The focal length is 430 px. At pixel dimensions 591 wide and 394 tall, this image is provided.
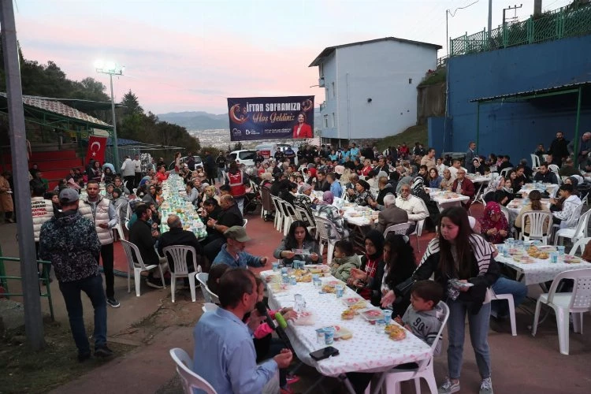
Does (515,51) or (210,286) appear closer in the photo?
(210,286)

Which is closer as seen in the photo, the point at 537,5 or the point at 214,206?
the point at 214,206

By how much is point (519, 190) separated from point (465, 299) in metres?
7.48

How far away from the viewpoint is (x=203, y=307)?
3672 mm

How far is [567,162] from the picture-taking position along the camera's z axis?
10.6m

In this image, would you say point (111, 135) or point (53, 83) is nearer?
point (111, 135)

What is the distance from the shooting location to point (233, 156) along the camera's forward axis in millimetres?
24438

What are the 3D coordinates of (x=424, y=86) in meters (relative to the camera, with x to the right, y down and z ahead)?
(8.90, -7.64, 29.88)

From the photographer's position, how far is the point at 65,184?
10242mm

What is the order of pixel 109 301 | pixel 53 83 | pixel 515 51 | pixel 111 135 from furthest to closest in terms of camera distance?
pixel 53 83
pixel 111 135
pixel 515 51
pixel 109 301

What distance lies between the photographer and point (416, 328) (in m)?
3.37

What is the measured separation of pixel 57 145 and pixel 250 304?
881 inches

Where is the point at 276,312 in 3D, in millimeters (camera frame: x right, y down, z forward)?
(-156, 931, 3490)

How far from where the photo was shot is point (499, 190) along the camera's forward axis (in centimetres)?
862

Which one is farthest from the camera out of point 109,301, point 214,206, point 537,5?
point 537,5

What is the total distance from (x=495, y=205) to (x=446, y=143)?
15511 mm

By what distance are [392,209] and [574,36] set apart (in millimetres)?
12170

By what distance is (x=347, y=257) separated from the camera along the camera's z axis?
5.04m

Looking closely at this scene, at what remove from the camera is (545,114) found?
51.8 feet

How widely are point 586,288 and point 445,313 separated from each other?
6.35ft

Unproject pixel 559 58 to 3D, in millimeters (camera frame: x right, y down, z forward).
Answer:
(9233, -4844, 15156)

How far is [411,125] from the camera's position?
100.0 ft

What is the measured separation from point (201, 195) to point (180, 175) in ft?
20.0
